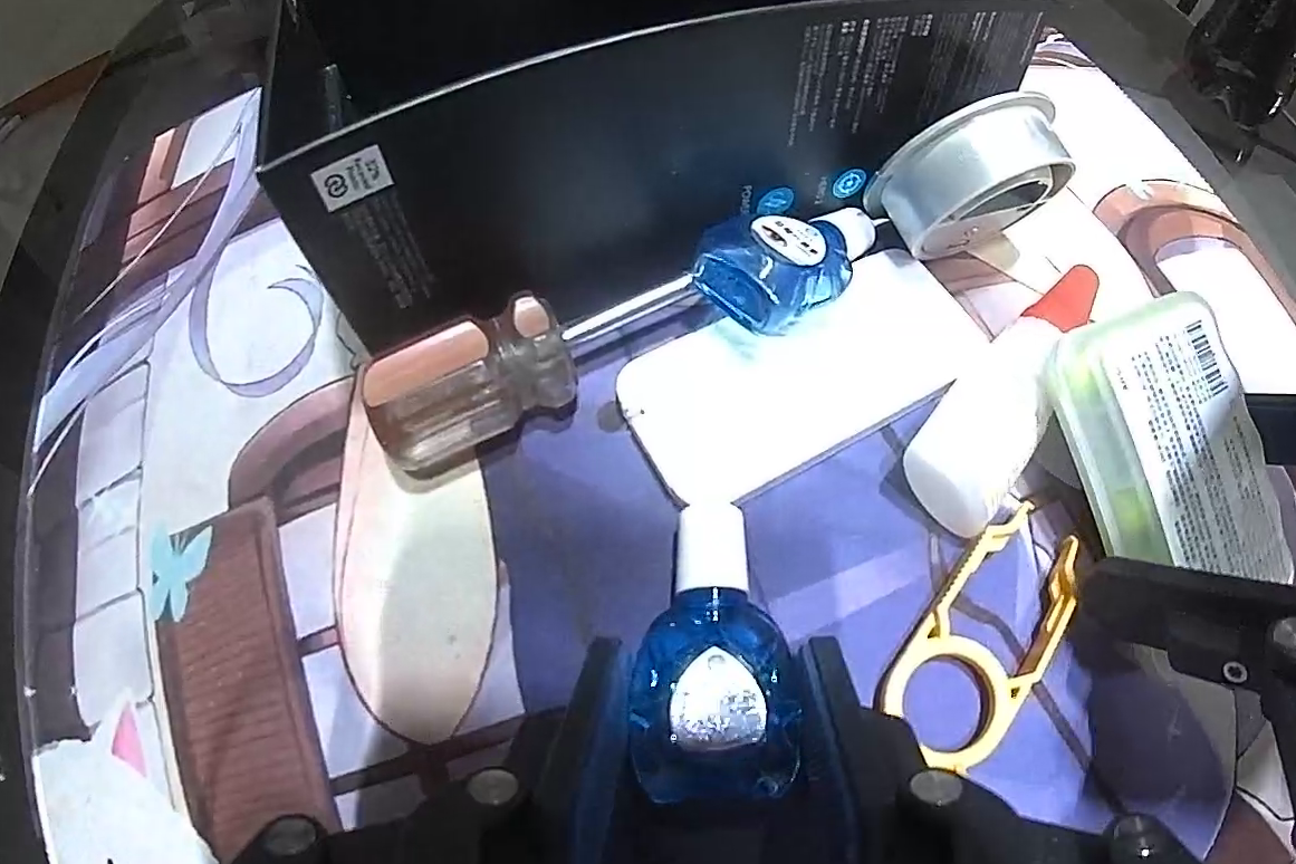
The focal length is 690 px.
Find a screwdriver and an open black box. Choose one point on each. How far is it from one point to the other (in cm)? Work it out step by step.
Screwdriver: at (470, 392), depth ≈ 13.0 cm
Open black box: at (608, 107), depth ≈ 11.0 cm
Gap in the image plane ≈ 5.8 cm
Depth gap = 13.0 - 11.0 = 2.0 cm
Distance = √(gap in the image plane² + depth gap²) = √(5.8² + 2.0²) = 6.1 cm
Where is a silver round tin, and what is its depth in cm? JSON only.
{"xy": [978, 174], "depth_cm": 13.1}
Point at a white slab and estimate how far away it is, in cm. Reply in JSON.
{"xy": [787, 397], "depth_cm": 14.9}
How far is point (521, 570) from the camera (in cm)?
13.7
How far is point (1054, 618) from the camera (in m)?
0.133
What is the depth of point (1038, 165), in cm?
12.9
